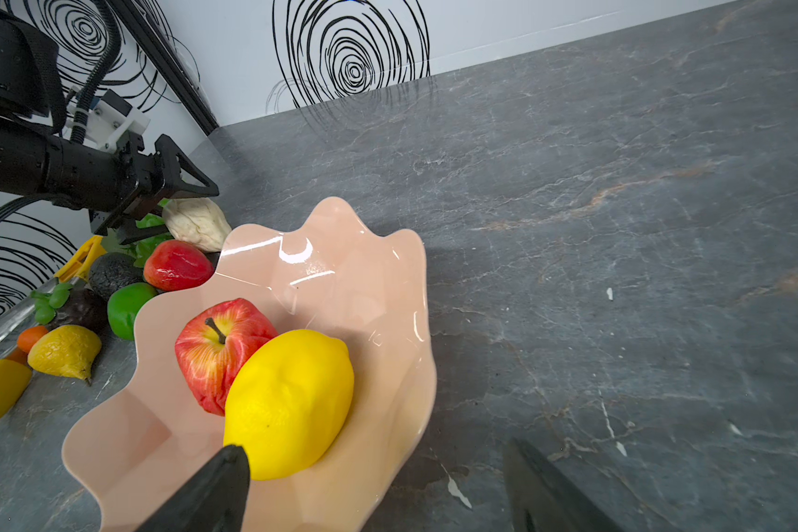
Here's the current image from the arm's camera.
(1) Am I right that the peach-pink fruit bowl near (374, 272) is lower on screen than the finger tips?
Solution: no
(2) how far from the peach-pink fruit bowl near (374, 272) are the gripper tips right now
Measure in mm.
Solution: 153 mm
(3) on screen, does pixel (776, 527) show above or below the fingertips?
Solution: below
